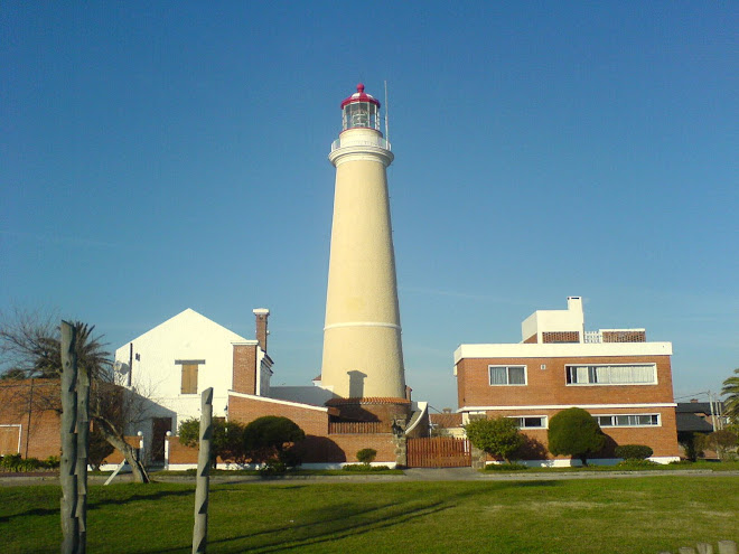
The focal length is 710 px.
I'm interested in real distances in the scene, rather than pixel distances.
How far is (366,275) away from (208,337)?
30.2 feet

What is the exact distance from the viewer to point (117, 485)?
2245 centimetres

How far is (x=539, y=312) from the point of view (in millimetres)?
41812

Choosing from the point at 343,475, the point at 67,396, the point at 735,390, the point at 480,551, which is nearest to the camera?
the point at 67,396

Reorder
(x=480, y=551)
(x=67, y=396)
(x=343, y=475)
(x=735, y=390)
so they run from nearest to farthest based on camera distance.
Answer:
(x=67, y=396) → (x=480, y=551) → (x=343, y=475) → (x=735, y=390)

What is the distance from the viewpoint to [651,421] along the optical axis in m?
38.0

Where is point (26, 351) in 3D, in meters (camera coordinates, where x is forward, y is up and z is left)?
(28.25, -2.98, 13.62)

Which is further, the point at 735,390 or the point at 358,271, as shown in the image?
the point at 735,390

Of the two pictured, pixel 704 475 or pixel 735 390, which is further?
pixel 735 390

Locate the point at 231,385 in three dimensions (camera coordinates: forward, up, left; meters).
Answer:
(37.75, -5.76, 7.33)

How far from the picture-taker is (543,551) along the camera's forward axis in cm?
1240

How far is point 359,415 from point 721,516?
21.5 m

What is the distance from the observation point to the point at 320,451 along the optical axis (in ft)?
107

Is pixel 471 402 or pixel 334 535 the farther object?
pixel 471 402

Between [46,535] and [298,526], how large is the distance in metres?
4.99

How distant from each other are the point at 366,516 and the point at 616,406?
25165mm

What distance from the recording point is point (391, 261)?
3881 centimetres

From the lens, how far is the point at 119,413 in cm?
3491

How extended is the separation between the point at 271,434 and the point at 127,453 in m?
8.19

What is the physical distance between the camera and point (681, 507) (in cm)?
1805

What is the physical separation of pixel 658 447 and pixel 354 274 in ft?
60.6

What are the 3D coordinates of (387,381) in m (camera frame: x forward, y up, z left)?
(37.22, -5.44, -0.97)

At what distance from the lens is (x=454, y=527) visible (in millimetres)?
14875
